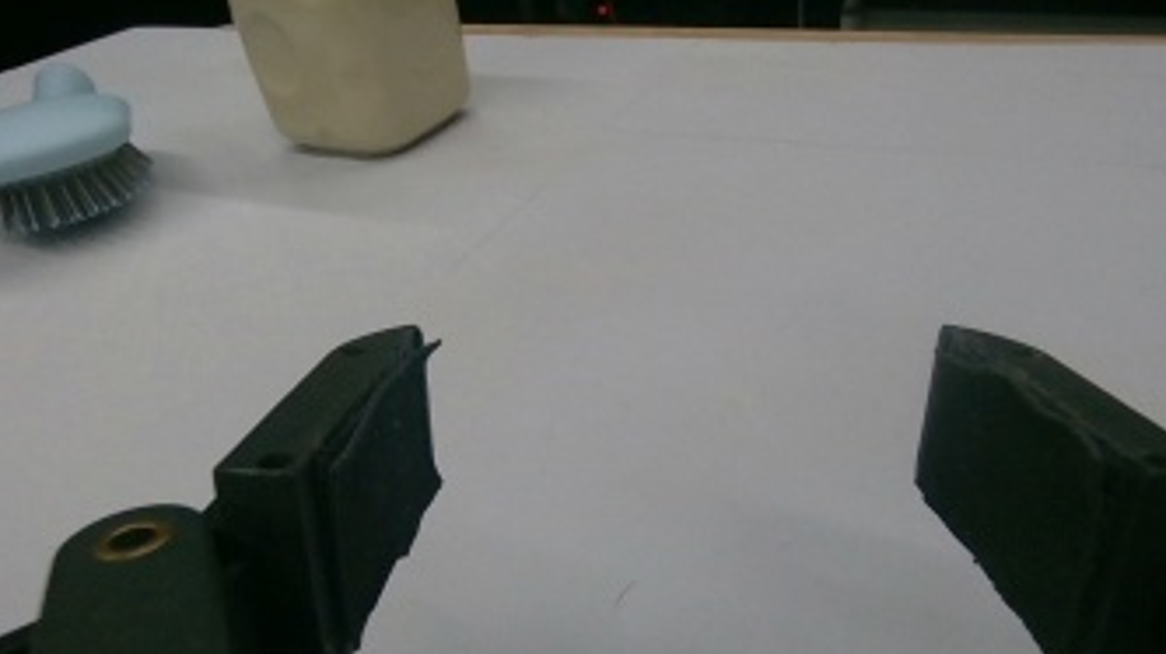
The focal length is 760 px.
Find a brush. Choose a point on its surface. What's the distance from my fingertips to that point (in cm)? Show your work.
Where the fingertips would meet: at (675, 400), depth ≈ 11.2 cm
Brush: at (47, 155), depth ≈ 28.4 cm
Forward = object depth − fingertip depth = 28.4 − 11.2 = 17.2 cm
Right of the fingertips ≈ -22.2 cm
Down from the fingertips ≈ -8.2 cm
Straight-line distance = √(forward² + right² + down²) = √(17.2² + (-22.2)² + (-8.2)²) = 29.3 cm
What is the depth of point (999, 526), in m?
0.09
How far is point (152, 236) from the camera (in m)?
0.31
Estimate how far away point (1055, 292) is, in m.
0.22
